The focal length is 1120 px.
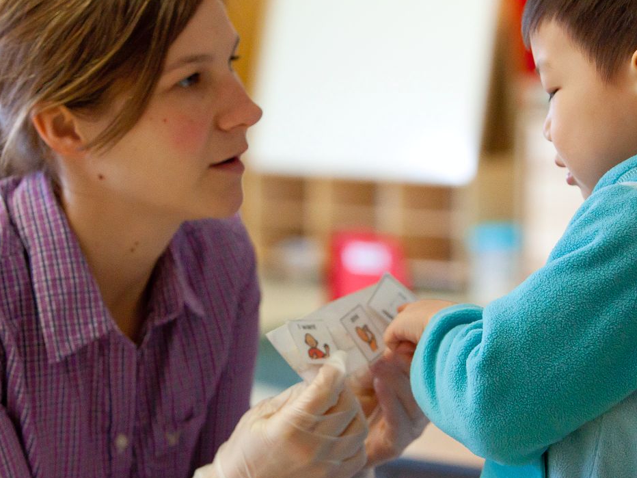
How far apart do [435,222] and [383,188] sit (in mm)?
391

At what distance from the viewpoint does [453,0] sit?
20.3 feet

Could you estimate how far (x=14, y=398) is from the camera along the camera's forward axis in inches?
51.9

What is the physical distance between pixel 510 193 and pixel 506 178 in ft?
0.34

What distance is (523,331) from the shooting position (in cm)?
95

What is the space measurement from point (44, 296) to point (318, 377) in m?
0.38

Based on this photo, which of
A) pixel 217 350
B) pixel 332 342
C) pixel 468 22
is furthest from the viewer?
pixel 468 22

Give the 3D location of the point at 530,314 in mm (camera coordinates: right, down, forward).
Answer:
(179, 63, 945)

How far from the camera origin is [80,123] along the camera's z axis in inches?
54.2

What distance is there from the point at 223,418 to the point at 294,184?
552cm

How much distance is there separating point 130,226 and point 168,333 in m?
0.15

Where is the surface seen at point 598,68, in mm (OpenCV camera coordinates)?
(256, -156, 1026)

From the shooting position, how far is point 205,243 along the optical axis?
1.60 metres

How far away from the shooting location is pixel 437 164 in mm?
6176

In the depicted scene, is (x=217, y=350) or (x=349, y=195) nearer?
(x=217, y=350)

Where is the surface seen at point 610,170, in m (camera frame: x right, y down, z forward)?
(0.27, -0.06, 1.02)

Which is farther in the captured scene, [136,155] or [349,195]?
[349,195]

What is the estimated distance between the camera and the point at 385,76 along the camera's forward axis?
249 inches

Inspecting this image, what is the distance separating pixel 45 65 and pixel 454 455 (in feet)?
2.59

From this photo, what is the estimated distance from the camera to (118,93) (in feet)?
4.44

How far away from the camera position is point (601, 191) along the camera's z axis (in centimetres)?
96

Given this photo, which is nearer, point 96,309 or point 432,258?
point 96,309

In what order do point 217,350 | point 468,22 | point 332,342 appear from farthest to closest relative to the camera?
1. point 468,22
2. point 217,350
3. point 332,342
